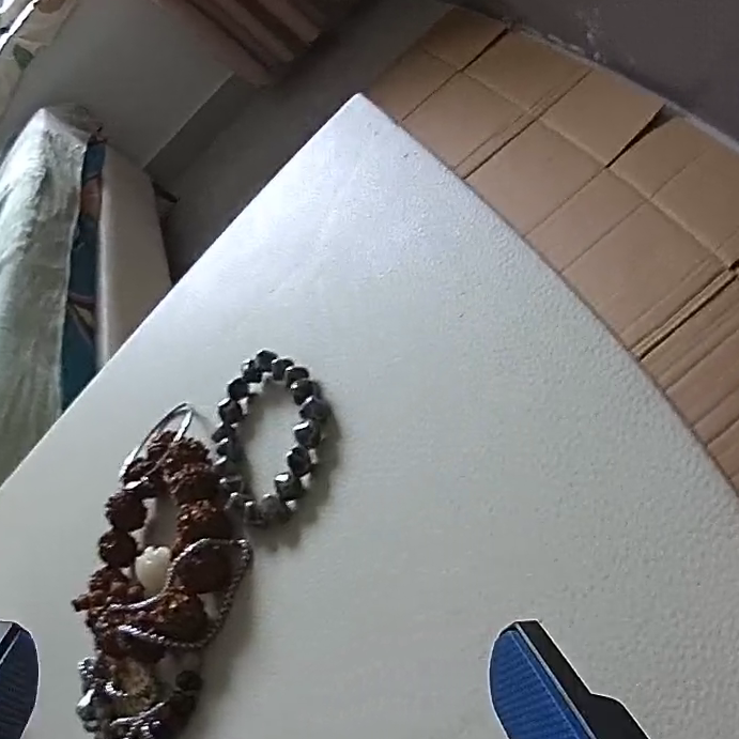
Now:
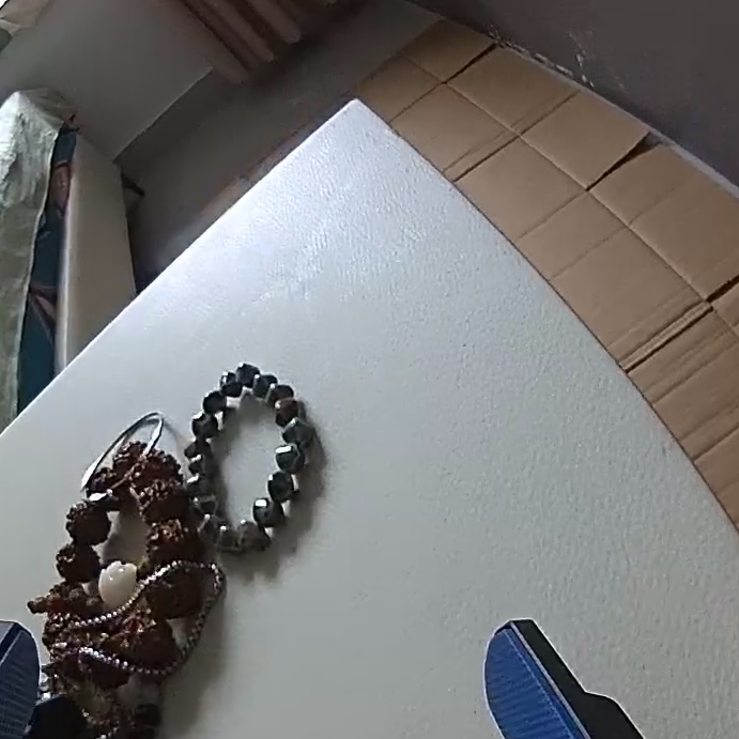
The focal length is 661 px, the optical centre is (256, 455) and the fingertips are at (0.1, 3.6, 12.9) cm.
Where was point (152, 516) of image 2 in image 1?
[182, 498]
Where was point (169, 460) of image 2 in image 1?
[198, 446]
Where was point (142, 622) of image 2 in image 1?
[175, 598]
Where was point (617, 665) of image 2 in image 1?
[632, 647]
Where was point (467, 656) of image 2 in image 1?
[482, 627]
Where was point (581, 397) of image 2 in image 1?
[591, 381]
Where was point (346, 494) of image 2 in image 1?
[362, 465]
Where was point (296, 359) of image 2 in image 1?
[312, 343]
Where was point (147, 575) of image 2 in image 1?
[178, 554]
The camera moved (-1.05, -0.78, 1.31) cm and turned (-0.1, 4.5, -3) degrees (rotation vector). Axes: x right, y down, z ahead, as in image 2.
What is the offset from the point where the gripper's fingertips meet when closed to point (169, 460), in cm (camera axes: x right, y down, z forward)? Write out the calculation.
Same point in image 1: (198, 446)
Lens distortion: small
Corrected for the turn = (198, 446) rotated by (0.1, -4.5, 3) degrees = (146, 440)
Parallax in x = 146 - 169 = -23 px
Pixels from centre = 146 - 256 = -110 px
Depth = (focal length * move right - pixels from centre * move ahead) / parallax = (661 * (-1.05) - (-110) * 1.31) / (-23) = (-694.05 - (-144.1)) / (-23) = -549.95 / (-23) = 23.9 cm
Right of the camera = (x - centre x) * depth / focal length = (169 - 256) * 23.9 / 661 = -3.1 cm
Down from the camera = (y - centre y) * depth / focal length = (460 - 455) * 23.9 / 661 = 0.2 cm
Offset = (right, down, depth) - fingertips = (-3.1, 0.2, 23.9) - (0.1, 3.6, 12.9) = (-3.2, -3.4, 11.0) cm
Would the fingertips close on that exact spot? no
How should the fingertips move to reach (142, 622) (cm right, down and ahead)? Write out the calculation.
Same point in image 1: (175, 598)
Lens distortion: too large to triangulate
Depth ~ 21.0 cm
Right of the camera ~ -3.7 cm
Down from the camera ~ 5.5 cm
Offset = (right, down, depth) - fingertips = (-3.7, 5.5, 21.0) - (0.1, 3.6, 12.9) = (-3.8, 1.9, 8.1) cm
Would the fingertips close on that exact spot? no
